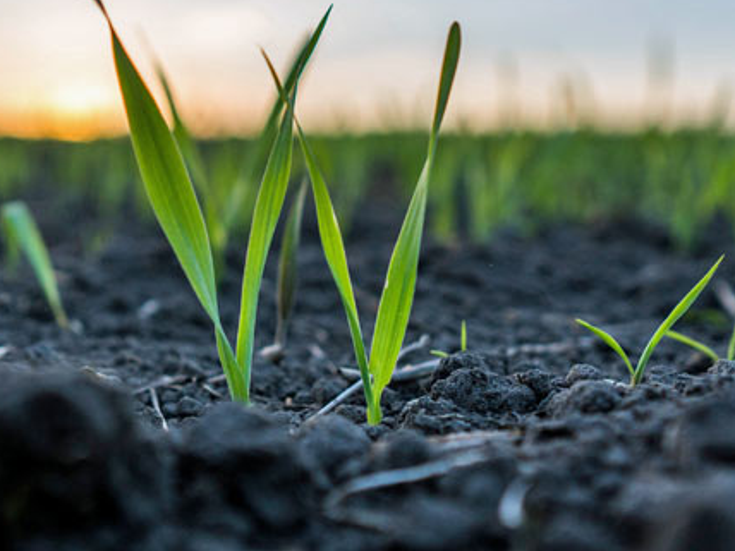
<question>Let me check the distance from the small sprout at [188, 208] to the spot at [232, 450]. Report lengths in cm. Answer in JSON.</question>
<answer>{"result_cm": 6.6}</answer>
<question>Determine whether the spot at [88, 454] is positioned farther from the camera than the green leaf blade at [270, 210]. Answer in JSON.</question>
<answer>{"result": false}</answer>
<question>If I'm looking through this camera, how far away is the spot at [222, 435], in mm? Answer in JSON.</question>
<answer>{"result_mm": 181}</answer>
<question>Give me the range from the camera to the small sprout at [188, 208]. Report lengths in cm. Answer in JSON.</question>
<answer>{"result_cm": 22.5}</answer>
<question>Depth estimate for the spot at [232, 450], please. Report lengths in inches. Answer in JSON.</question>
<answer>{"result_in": 7.0}</answer>
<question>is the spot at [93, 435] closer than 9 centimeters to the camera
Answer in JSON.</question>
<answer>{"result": false}</answer>
